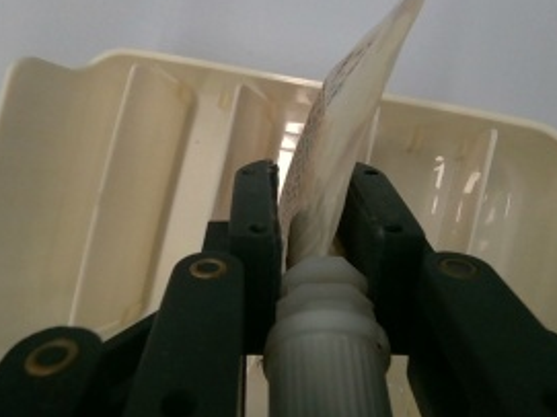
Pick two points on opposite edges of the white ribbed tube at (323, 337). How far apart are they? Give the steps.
True size ≈ 1.9 cm
Opposite edges: (268, 337), (385, 337)
Apparent size = 385 - 268 = 117 px
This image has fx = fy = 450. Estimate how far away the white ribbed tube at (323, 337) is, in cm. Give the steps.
Depth = focal length × true size / apparent size = 450 × 1.9 / 117 = 7.3 cm
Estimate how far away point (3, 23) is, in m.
0.285
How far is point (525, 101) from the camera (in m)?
0.220
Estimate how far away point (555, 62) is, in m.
0.219
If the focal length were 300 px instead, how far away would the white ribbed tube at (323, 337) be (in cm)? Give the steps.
Depth = focal length × true size / apparent size = 300 × 1.9 / 117 = 4.9 cm
